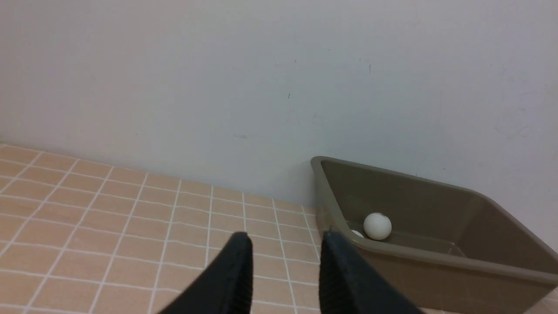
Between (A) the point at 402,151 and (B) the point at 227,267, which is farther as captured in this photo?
(A) the point at 402,151

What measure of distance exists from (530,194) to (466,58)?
274mm

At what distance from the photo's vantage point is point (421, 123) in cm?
60.3

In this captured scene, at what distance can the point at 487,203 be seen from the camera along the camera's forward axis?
24.38 inches

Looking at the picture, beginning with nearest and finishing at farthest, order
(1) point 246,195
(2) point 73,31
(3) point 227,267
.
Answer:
(3) point 227,267 → (2) point 73,31 → (1) point 246,195

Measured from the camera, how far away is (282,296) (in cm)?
42.6

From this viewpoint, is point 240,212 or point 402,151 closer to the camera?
point 240,212

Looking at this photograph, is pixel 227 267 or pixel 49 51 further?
pixel 49 51

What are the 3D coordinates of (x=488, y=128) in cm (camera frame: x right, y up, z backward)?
(32.1, 5.2, -61.4)

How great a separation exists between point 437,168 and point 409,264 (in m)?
0.264

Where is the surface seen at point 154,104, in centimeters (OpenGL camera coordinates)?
(-17.9, 8.2, -55.8)

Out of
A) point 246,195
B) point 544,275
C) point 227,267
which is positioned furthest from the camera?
point 246,195

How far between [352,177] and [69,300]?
399 millimetres

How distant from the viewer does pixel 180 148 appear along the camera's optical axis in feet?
1.931

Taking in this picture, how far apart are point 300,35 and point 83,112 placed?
0.320 meters

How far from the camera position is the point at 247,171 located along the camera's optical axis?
0.612m

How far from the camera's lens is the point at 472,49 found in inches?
22.17

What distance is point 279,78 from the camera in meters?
0.556

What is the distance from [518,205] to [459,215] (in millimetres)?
124

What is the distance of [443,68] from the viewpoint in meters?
0.570

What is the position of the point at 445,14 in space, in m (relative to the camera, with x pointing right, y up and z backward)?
(0.223, 0.201, -0.539)

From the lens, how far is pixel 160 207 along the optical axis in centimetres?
51.7

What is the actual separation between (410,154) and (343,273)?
56.7 cm
